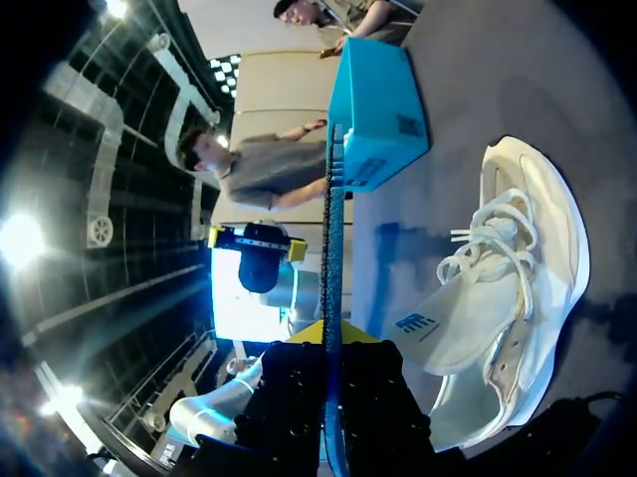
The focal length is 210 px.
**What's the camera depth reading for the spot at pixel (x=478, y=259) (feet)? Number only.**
0.4

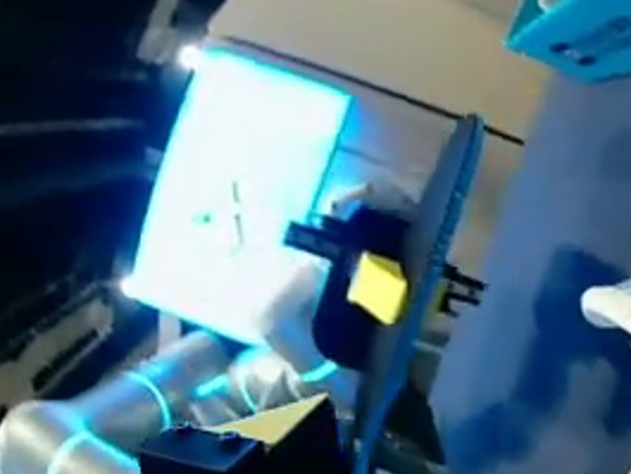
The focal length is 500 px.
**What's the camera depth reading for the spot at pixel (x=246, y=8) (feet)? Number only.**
6.5

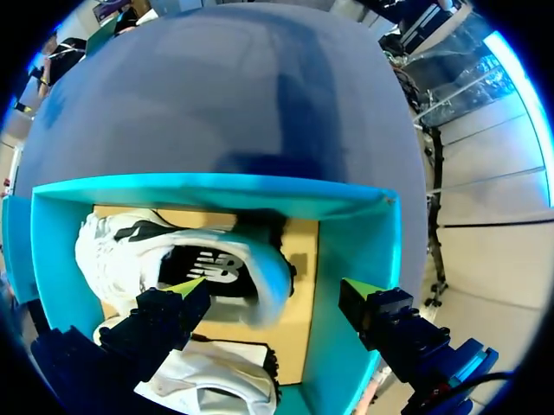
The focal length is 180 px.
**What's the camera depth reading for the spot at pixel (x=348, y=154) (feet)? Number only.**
0.8

